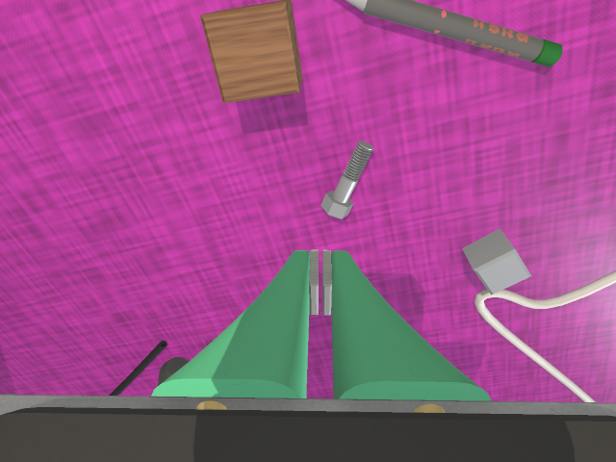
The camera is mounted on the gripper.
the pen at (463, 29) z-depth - 138 millimetres
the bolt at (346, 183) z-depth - 172 millimetres
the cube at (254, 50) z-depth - 126 millimetres
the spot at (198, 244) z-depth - 206 millimetres
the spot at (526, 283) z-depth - 213 millimetres
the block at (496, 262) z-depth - 180 millimetres
